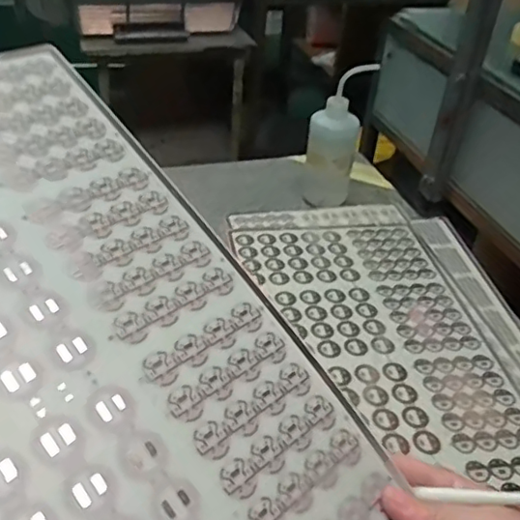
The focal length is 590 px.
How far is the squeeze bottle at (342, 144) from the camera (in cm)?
91.3
